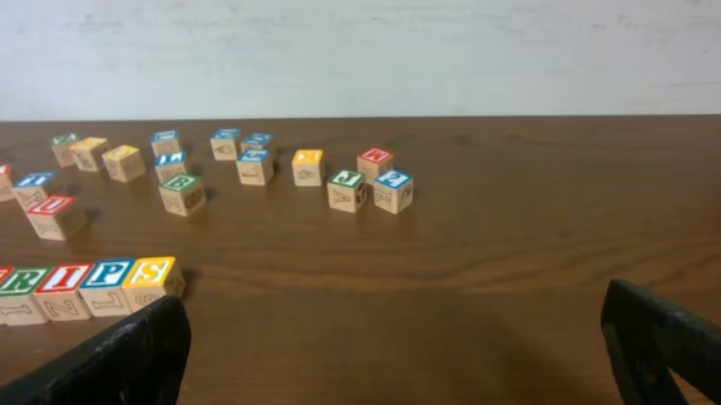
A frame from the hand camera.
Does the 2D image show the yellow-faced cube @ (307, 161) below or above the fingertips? above
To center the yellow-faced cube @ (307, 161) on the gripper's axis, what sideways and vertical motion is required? 3.4 inches left, 3.8 inches down
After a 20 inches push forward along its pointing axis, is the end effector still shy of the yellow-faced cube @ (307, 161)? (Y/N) N
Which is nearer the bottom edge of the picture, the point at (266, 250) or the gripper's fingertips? the gripper's fingertips
